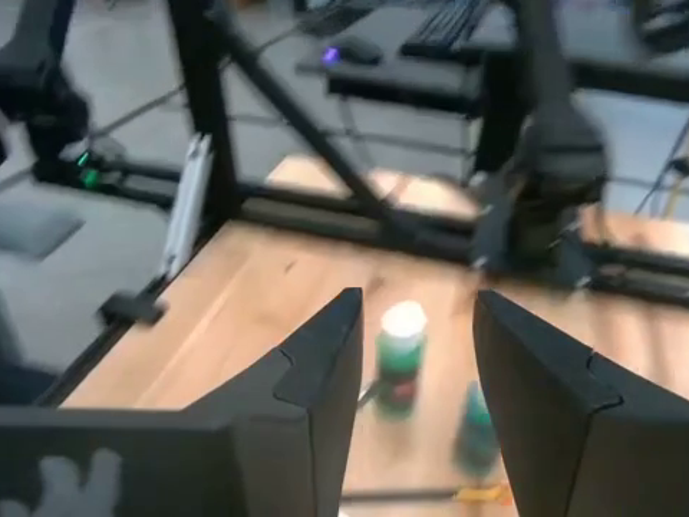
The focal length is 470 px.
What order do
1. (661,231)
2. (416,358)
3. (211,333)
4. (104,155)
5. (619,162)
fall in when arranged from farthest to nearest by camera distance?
1. (619,162)
2. (104,155)
3. (661,231)
4. (211,333)
5. (416,358)

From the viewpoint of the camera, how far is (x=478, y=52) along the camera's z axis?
0.787 metres

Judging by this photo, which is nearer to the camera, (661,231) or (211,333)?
(211,333)

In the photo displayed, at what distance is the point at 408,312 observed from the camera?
1.063 feet

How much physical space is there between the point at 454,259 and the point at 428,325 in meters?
0.100

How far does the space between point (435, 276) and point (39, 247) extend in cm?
50.1

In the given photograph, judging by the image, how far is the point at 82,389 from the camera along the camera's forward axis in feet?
1.299

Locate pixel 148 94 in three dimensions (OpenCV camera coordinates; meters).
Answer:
(-1.279, -1.083, 3.169)

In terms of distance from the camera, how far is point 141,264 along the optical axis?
0.581 m

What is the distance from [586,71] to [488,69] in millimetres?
154

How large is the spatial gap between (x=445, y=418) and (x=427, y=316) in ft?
0.373

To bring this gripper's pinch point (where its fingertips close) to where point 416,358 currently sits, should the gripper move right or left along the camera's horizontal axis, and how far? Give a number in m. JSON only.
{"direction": "right", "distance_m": 0.033}

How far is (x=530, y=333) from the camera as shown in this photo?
80 mm

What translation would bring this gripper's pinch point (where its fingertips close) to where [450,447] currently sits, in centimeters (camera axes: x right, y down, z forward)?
(6.2, 12.6, 24.2)

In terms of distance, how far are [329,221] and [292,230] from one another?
0.047 meters

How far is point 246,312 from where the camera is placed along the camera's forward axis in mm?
464

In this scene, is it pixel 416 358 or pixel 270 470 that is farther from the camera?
pixel 416 358

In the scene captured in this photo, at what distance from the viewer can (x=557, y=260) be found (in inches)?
18.97

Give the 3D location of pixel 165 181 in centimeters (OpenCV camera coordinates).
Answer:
(-23.0, -10.0, 62.5)

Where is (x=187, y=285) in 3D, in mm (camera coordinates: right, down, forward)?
(-160, 27, 494)

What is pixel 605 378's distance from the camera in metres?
0.063

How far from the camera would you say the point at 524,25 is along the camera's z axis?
479 millimetres

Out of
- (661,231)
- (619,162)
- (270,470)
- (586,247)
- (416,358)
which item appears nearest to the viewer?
(270,470)

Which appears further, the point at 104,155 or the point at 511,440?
the point at 104,155

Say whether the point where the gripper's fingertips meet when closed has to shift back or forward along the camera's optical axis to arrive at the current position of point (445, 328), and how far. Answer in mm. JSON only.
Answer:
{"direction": "forward", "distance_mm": 337}

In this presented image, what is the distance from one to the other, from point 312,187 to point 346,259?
142mm

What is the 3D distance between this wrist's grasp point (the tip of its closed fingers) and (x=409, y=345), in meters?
0.217
